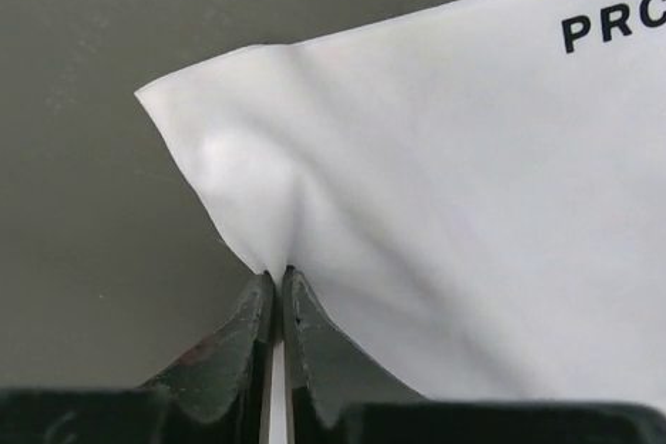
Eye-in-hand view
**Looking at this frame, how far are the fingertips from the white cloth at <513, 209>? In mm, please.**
63

